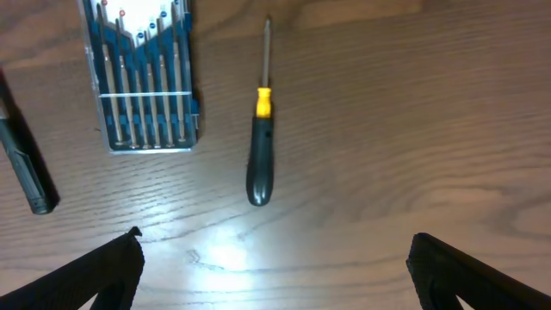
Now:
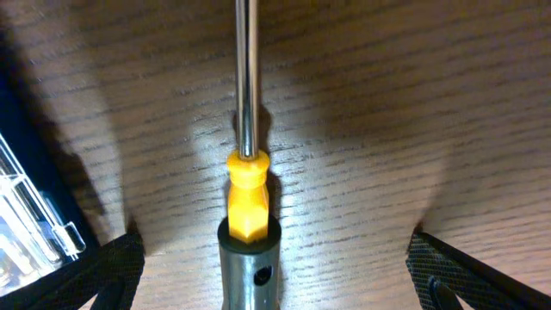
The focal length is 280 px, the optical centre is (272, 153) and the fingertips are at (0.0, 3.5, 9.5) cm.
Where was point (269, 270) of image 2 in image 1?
[270, 132]
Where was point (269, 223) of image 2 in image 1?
[271, 111]
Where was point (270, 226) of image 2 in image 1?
[271, 112]
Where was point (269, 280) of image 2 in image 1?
[270, 136]
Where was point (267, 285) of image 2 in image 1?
[269, 138]
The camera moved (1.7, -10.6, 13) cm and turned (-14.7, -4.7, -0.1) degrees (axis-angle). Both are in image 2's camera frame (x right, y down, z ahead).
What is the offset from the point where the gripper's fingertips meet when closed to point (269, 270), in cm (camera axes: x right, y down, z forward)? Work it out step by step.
In image 1: (270, 132)
Lens distortion: small
With the camera's turn undone = (270, 132) rotated by (14.7, 4.7, 0.1) degrees = (294, 56)
Disparity in y = 56 - 270 = -214 px
Pixels from centre = 56 - 153 = -97 px
Depth = (focal length * move down - pixels from centre * move ahead) / disparity = (280 * (-10.6) - (-97) * 13) / (-214) = (-2968 - (-1261)) / (-214) = -1707 / (-214) = 8.0 cm
Right of the camera = (x - centre x) * depth / focal length = (269 - 272) * 8.0 / 280 = -0.1 cm
Down from the camera = (y - centre y) * depth / focal length = (270 - 153) * 8.0 / 280 = 3.3 cm
From the fingertips = (right, down, depth) - fingertips = (-0.1, 3.3, 8.0) - (0.0, 3.5, 9.5) = (-0.1, -0.2, -1.5) cm
Between the fingers? yes
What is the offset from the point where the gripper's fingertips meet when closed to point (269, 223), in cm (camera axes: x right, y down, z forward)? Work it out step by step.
In image 1: (271, 111)
Lens distortion: small
With the camera's turn undone = (271, 111) rotated by (14.7, 4.7, 0.1) degrees = (295, 33)
Disparity in y = 33 - 223 = -190 px
Pixels from centre = 33 - 153 = -120 px
Depth = (focal length * move down - pixels from centre * move ahead) / disparity = (280 * (-10.6) - (-120) * 13) / (-190) = (-2968 - (-1560)) / (-190) = -1408 / (-190) = 7.4 cm
Right of the camera = (x - centre x) * depth / focal length = (269 - 272) * 7.4 / 280 = -0.1 cm
Down from the camera = (y - centre y) * depth / focal length = (223 - 153) * 7.4 / 280 = 1.9 cm
From the fingertips = (right, down, depth) - fingertips = (-0.1, 1.9, 7.4) - (0.0, 3.5, 9.5) = (-0.1, -1.6, -2.1) cm
Between the fingers? no
